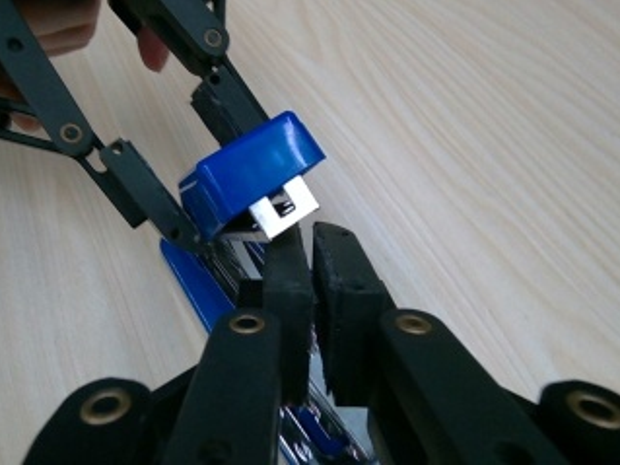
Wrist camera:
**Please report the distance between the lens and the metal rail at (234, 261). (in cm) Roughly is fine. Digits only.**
19

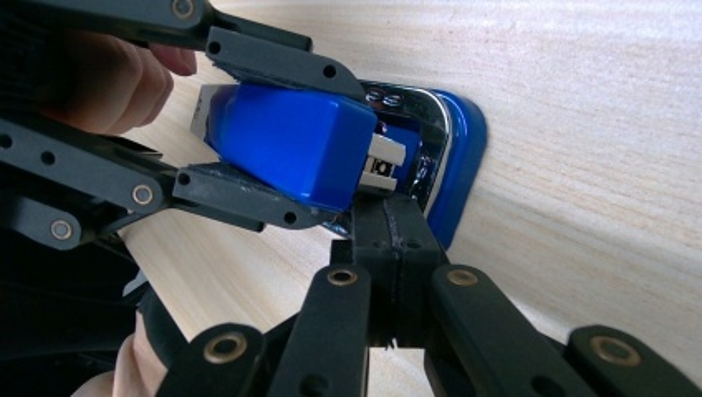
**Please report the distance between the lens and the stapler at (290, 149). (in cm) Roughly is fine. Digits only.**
8

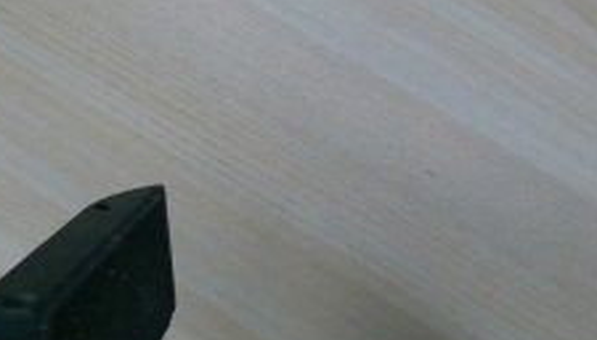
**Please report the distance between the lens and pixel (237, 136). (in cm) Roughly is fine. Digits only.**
17

